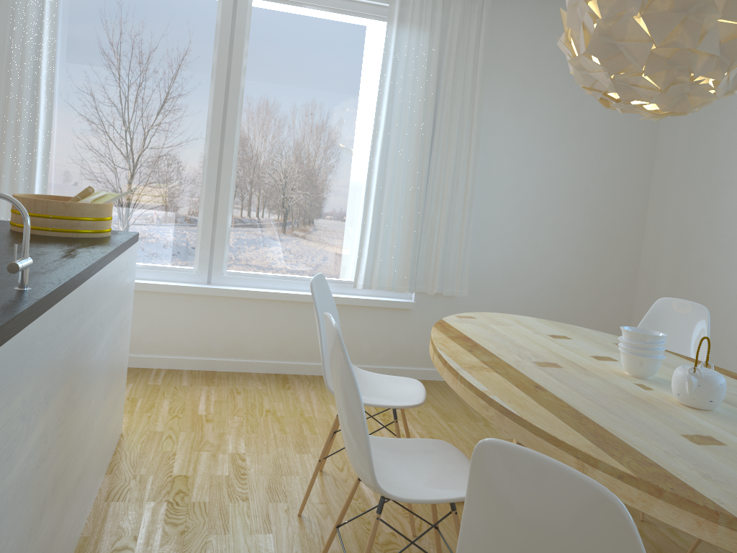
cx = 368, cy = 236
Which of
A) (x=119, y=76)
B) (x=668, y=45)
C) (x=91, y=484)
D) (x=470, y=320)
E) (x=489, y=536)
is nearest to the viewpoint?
(x=489, y=536)

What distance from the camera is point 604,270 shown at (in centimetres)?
464

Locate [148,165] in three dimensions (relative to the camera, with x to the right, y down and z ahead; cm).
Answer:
(-137, -44, 398)

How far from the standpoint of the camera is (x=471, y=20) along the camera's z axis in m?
4.21

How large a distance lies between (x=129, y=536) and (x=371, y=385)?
3.43 feet

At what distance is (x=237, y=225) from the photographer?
13.6 ft

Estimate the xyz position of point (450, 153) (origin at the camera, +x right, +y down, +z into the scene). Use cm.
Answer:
(55, -55, 422)

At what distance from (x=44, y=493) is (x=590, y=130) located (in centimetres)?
402

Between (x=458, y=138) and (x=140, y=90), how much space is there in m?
2.04

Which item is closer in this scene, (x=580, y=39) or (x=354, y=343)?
(x=580, y=39)

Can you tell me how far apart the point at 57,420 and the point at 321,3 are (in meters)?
3.17

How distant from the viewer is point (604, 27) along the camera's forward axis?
72.7 inches

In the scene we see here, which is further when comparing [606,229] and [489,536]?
[606,229]

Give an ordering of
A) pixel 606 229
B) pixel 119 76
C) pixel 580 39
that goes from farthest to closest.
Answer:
pixel 606 229
pixel 119 76
pixel 580 39

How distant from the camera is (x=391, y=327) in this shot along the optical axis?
4.33 metres

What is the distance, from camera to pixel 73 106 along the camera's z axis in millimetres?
3852

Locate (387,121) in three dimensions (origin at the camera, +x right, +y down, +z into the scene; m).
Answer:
(0.12, -0.74, 4.12)

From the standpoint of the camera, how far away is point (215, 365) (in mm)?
4084

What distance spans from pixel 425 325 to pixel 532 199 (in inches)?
45.3

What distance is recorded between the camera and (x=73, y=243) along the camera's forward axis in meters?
2.32

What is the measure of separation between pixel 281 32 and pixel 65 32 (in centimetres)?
128

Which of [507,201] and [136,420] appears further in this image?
[507,201]

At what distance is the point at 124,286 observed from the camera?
2.64 metres
